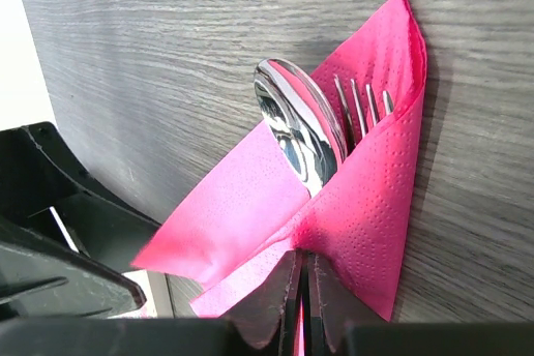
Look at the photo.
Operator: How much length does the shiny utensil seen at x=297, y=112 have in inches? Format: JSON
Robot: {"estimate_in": 1.4}
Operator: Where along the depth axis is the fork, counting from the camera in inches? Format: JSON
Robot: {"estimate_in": 4.1}
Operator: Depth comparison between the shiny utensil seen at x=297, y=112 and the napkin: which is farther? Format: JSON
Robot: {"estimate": "napkin"}
